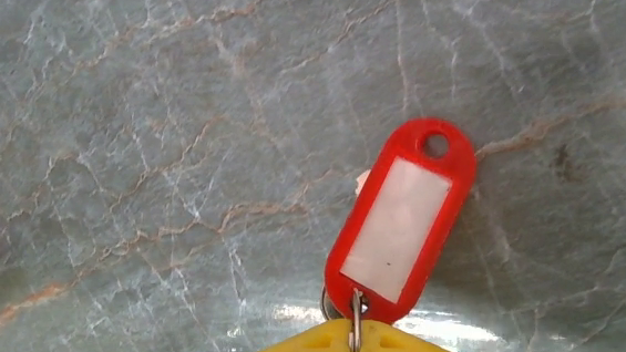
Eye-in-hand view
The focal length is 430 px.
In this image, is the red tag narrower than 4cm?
Yes
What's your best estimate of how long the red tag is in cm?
4.2cm
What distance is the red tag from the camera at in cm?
9.4cm
